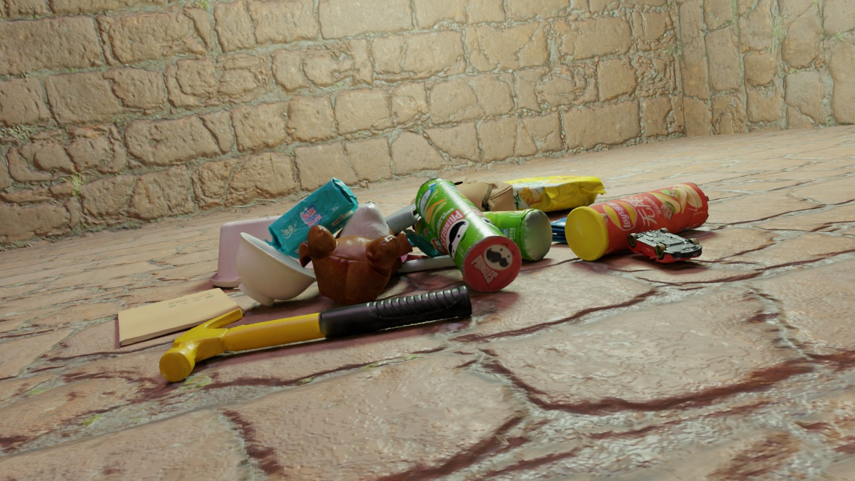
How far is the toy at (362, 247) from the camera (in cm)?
80.4
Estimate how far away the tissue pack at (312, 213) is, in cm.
84.3
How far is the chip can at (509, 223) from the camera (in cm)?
90.5
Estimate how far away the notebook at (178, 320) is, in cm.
84.0
